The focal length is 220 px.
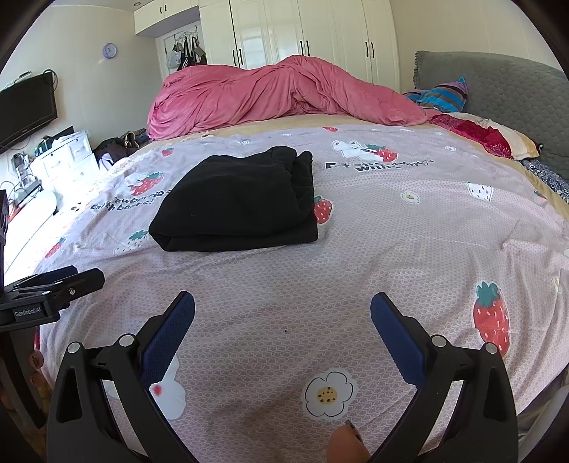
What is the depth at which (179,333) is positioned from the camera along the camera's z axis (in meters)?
0.085

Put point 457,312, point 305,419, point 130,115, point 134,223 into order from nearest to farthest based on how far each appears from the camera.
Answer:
point 305,419, point 457,312, point 134,223, point 130,115

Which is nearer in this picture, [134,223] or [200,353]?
[200,353]

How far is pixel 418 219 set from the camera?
0.239 m

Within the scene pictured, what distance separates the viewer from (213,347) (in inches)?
5.44

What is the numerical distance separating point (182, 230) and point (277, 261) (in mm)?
114

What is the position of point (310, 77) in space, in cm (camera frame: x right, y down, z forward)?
(15.7, -88.5, 100.3)

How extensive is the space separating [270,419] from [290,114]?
1.324 m

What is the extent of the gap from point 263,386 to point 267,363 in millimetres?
17

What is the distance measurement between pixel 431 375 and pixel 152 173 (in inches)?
26.84

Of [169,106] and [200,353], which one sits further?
[169,106]

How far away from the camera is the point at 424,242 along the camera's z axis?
204 millimetres

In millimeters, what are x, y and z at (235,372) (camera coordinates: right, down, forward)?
(-32, 92, 121)

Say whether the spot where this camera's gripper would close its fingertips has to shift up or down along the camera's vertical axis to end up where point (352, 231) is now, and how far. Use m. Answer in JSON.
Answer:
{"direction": "up", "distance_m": 0.039}

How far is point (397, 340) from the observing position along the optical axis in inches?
2.92

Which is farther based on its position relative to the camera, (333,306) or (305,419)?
(333,306)

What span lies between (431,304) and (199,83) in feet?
5.003

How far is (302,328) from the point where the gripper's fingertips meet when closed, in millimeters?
37

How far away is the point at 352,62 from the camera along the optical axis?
1.938 m

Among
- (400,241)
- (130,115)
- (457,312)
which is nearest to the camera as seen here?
(457,312)

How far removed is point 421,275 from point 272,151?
0.288 m

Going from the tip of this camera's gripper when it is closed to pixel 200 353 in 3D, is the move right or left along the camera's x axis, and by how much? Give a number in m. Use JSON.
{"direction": "left", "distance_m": 0.062}

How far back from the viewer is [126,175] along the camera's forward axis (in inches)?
21.75

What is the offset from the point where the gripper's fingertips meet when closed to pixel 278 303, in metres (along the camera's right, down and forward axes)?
(-0.004, 0.019, 0.039)

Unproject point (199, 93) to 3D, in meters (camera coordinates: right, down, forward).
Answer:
(-0.485, -0.812, 1.010)

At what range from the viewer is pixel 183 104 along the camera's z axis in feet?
3.409

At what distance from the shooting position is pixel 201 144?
0.660 meters
